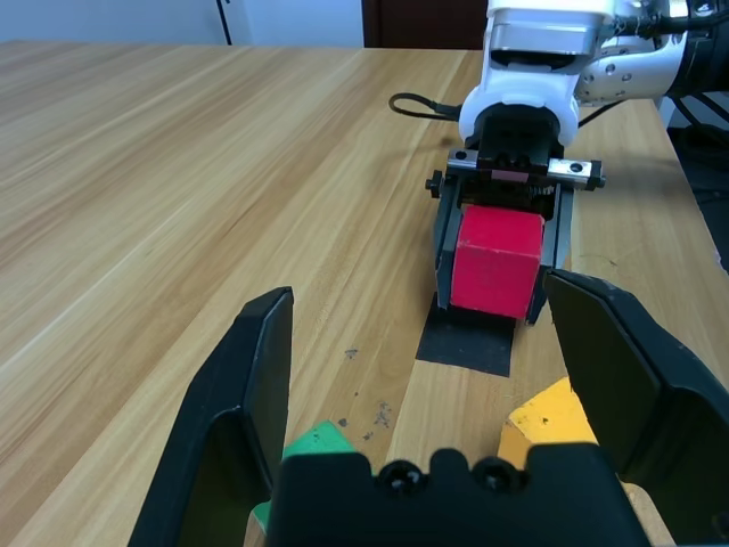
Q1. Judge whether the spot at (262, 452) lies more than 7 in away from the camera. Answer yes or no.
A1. no

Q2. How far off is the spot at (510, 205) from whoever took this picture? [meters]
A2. 0.250 m

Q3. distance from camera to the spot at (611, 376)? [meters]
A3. 0.090 m

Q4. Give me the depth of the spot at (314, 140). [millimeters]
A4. 456 mm

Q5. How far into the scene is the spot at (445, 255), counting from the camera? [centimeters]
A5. 23.6 cm

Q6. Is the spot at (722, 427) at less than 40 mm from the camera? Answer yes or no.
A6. no

